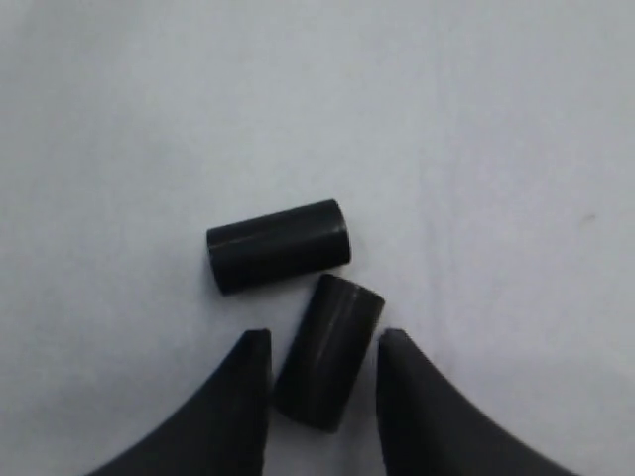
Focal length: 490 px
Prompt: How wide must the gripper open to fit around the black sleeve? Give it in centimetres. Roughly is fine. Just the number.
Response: 2

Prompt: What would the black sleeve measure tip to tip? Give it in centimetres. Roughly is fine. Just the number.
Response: 4

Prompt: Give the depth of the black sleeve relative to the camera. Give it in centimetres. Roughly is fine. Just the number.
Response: 12

